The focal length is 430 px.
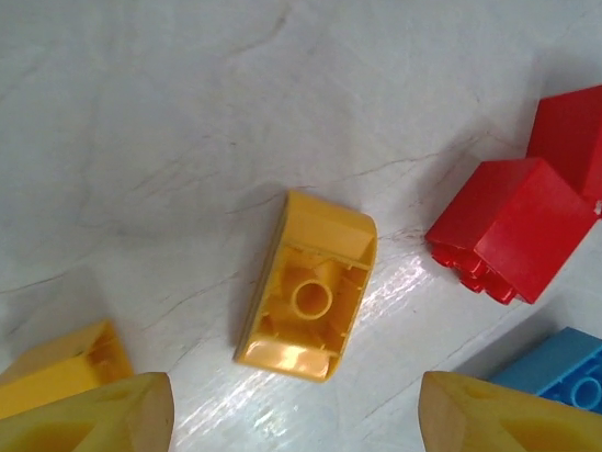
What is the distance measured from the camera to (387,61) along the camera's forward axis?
0.516ft

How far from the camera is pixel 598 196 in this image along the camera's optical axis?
14.5 centimetres

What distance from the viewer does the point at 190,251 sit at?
0.149 metres

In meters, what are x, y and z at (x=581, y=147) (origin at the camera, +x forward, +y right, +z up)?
(0.148, 0.096, 0.027)

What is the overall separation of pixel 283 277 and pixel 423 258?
6.1 centimetres

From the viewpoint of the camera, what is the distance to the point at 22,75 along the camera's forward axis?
0.133 metres

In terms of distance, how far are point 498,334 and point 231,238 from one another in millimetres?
118

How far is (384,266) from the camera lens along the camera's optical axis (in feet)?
0.543

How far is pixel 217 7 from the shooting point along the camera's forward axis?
143mm

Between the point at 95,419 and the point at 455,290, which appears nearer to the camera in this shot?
the point at 95,419

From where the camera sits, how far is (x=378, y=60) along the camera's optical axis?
0.157m

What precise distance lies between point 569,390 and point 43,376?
18.1 centimetres

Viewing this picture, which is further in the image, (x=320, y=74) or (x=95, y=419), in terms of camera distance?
(x=320, y=74)

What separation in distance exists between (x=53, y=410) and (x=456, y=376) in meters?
0.074

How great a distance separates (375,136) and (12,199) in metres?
0.125

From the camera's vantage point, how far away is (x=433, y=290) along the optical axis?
0.561 ft

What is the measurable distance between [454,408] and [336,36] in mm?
126

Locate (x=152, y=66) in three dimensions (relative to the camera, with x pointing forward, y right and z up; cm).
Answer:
(14.1, -4.9, 5.2)

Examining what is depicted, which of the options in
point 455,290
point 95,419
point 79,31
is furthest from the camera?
point 455,290

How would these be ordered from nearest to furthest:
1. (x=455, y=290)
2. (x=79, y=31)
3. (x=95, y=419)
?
(x=95, y=419) < (x=79, y=31) < (x=455, y=290)

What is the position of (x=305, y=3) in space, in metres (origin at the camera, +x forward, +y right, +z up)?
(0.149, 0.001, 0.077)

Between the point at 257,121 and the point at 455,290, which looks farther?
the point at 455,290

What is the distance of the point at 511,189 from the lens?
142mm
